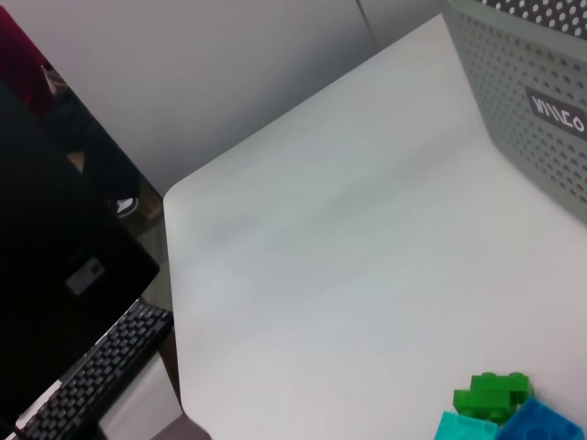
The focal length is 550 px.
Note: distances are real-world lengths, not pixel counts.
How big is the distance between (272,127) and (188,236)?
19.2cm

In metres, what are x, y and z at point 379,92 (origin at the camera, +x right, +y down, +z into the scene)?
(0.093, -0.153, 0.649)

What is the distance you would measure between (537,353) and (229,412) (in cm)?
21.9

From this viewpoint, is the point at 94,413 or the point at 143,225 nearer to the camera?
the point at 94,413

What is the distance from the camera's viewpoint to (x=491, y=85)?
1.252ft

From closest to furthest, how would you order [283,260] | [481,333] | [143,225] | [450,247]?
[481,333]
[450,247]
[283,260]
[143,225]

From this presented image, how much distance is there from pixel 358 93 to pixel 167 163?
315 mm

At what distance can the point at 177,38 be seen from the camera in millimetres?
725

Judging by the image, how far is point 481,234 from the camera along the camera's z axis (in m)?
0.414

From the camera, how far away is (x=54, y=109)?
209.2 cm

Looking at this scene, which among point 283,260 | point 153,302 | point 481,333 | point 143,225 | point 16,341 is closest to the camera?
point 481,333

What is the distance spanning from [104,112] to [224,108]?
6.42 inches

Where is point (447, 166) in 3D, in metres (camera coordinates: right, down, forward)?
(0.130, -0.050, 0.490)

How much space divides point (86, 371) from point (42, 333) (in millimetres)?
170

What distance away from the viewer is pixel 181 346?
49.7 centimetres

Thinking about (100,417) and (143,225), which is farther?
(143,225)

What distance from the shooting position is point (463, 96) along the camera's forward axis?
55.4 cm

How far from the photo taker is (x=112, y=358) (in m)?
0.857

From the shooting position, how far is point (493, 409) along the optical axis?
30.4cm

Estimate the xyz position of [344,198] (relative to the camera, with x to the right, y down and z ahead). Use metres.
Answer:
(0.044, -0.024, 0.532)

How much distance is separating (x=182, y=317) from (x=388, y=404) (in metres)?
0.243

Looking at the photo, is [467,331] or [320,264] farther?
[320,264]

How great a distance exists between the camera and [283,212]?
56.8 centimetres
